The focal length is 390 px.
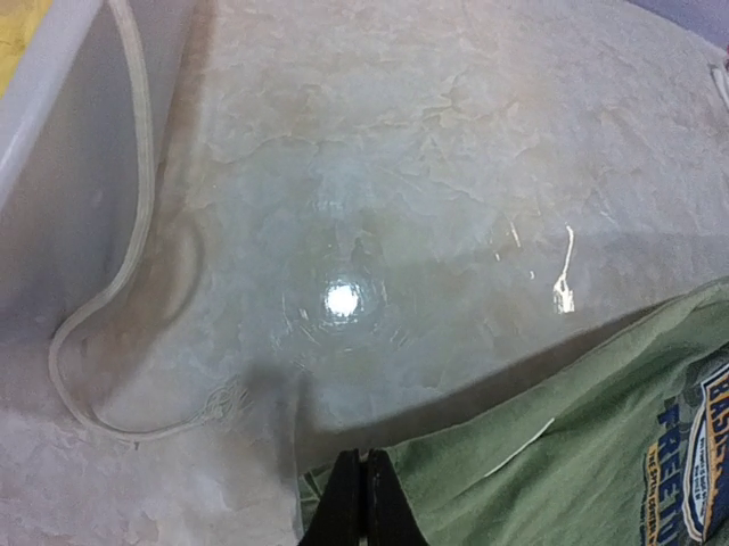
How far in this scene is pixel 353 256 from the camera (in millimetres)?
213

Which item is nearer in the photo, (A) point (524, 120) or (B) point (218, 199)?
(B) point (218, 199)

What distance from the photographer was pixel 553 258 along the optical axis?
0.750 feet

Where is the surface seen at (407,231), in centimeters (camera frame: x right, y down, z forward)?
(2.6, -2.0, 22.0)

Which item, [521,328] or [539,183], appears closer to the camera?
[521,328]

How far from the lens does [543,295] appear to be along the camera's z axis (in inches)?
8.76

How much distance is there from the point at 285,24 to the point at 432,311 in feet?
0.743

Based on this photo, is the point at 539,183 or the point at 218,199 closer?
the point at 218,199

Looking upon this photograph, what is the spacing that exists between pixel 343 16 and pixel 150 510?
13.94 inches

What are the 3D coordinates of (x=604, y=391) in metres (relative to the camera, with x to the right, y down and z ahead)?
(0.148, 0.076, 0.197)

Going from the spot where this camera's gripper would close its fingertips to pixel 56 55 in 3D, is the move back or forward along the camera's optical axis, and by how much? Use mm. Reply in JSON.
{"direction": "back", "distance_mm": 25}

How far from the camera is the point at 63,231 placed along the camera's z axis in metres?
0.101

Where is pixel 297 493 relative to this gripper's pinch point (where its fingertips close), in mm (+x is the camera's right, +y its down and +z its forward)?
(-34, 68, 88)

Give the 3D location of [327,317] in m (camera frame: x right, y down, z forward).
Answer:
(-0.018, 0.027, 0.204)

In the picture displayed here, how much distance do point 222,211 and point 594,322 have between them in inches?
9.57

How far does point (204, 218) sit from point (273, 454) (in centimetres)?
13.5

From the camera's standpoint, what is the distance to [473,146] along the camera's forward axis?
0.782 feet

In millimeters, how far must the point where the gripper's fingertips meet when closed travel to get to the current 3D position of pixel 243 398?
116

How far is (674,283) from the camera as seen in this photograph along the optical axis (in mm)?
241

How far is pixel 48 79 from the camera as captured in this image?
2.67 inches

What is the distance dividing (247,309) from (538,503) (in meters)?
0.205

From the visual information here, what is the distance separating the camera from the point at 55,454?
165mm

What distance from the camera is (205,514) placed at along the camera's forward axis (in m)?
0.172

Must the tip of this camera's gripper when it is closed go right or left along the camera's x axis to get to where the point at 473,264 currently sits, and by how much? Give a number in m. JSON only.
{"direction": "right", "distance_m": 0.065}
